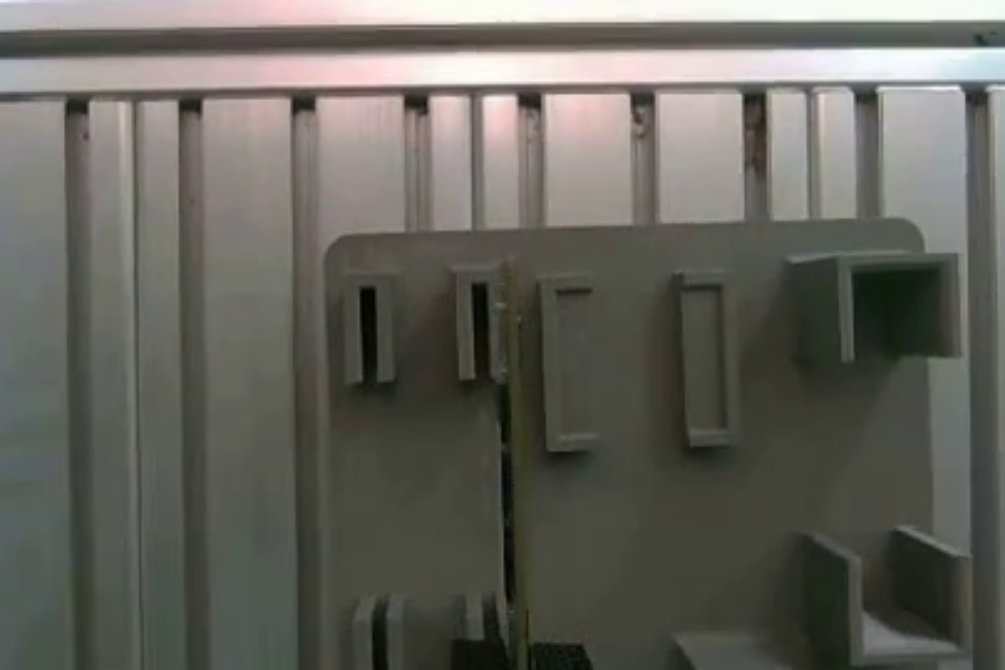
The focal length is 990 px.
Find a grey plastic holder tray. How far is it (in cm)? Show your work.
Pixel: (730, 385)
Edges: (326, 491), (932, 503)
Apparent size = √((932 − 326)² + (503 − 491)²) = 606 px
Physical size ≈ 20.7 cm
Depth = focal length × physical size / apparent size = 990 × 20.7 / 606 = 33.8 cm
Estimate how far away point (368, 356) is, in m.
0.322
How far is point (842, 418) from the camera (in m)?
0.335
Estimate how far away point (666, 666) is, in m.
0.335
